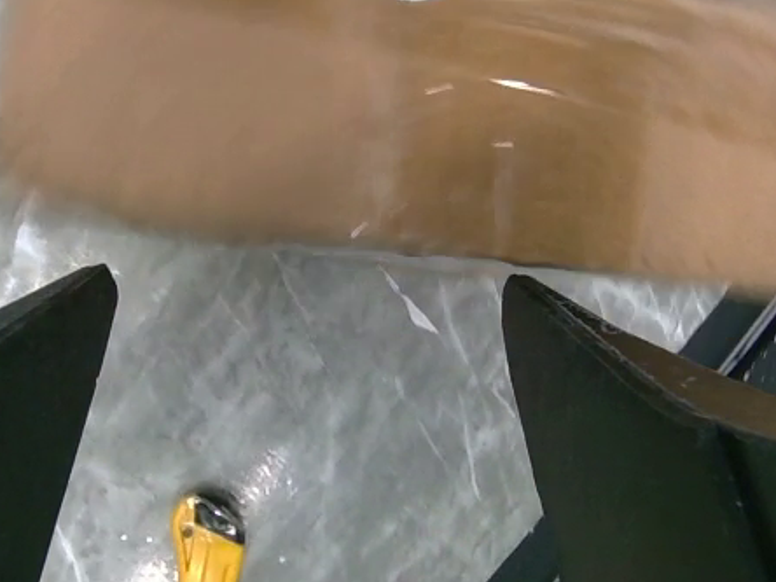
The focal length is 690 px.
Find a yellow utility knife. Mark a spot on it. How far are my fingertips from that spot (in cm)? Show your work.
Where the fingertips would meet: pixel (304, 286), depth ≈ 14.9 cm
Yellow utility knife: pixel (207, 532), depth ≈ 28.9 cm
Ahead = object depth - fingertip depth = 28.9 - 14.9 = 14.0 cm
Right of the fingertips ≈ -4.7 cm
Down from the fingertips ≈ 12.1 cm
Distance = √(ahead² + right² + down²) = √(14.0² + (-4.7)² + 12.1²) = 19.1 cm
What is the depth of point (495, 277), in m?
0.35
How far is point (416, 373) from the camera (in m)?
0.33
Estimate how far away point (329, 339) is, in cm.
32.5
